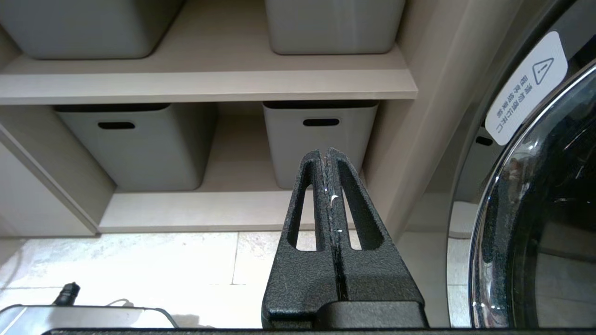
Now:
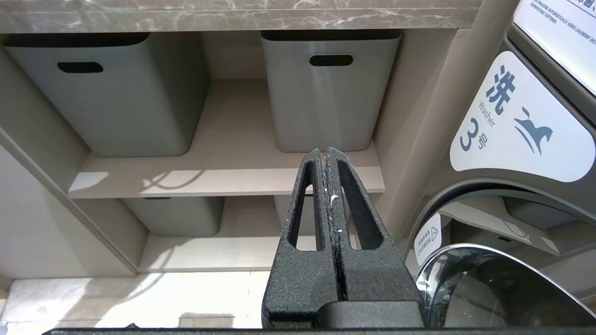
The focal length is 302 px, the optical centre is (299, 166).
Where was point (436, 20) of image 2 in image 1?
out of view
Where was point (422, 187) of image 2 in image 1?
[479, 69]
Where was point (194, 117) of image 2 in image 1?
[163, 16]
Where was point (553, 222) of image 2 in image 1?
out of view
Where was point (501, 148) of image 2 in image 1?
out of view
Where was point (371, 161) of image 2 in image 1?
[396, 64]
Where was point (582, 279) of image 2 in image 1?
out of view
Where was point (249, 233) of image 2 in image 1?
[238, 188]
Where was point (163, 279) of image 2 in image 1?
[131, 240]
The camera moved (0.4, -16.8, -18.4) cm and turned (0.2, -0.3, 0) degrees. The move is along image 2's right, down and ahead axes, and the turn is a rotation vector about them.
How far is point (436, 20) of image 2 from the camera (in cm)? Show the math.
In image 1: out of view, so can't triangulate
Depth ≈ 34.4 cm
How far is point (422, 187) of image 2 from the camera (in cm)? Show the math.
In image 1: (479, 69)
Lens distortion: small
With the camera's turn undone = (479, 69) rotated by (-0.2, 0.3, 0) degrees = (481, 70)
Shift in y = 70 − 187 = -117 px
Pixels from centre = 70 − 166 = -96 px
Depth = (focal length × move down − pixels from centre × move ahead) / shift = (302 × (-16.8) − (-96) × (-18.4)) / (-117) = (-5073.6 − 1766.4) / (-117) = -6840 / (-117) = 58.5 cm
